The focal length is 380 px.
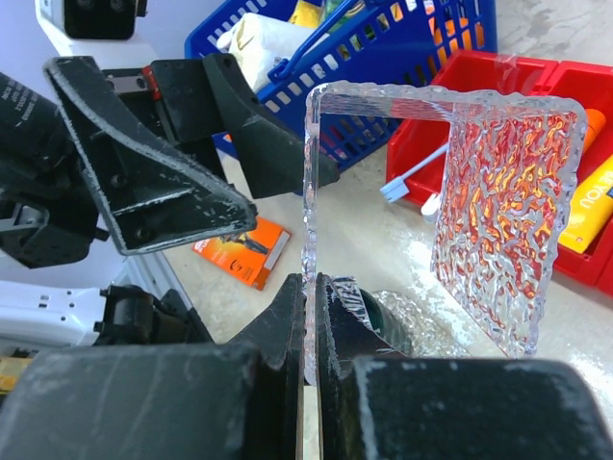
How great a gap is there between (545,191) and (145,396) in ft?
0.487

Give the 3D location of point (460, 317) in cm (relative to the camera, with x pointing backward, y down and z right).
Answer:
(-38.9, 9.1, 16.1)

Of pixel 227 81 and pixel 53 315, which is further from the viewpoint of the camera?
pixel 53 315

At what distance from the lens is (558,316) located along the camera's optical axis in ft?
1.119

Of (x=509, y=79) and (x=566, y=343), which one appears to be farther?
(x=509, y=79)

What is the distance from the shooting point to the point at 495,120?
0.162m

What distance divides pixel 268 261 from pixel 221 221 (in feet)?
1.251

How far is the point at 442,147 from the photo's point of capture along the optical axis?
446 millimetres

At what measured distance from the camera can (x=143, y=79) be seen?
227 millimetres

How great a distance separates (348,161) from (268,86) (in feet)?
0.604

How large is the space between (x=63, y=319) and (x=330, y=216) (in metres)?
0.364

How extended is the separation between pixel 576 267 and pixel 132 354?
37.8 centimetres

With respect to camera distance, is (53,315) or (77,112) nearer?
(77,112)

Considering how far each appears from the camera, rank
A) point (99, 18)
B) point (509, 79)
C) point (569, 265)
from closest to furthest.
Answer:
point (99, 18) < point (569, 265) < point (509, 79)

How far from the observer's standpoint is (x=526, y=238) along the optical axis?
14.7 cm

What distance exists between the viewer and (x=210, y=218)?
0.180 metres

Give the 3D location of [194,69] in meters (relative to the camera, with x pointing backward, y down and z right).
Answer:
(-0.247, -0.104, -0.072)

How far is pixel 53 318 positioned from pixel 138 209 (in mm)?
350

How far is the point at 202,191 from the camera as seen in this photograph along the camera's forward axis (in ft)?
0.575

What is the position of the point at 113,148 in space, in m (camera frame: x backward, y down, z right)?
(-0.193, -0.041, -0.098)

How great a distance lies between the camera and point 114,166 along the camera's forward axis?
193mm

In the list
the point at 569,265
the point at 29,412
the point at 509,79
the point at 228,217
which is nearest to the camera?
the point at 29,412

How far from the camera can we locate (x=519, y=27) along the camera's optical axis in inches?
19.78
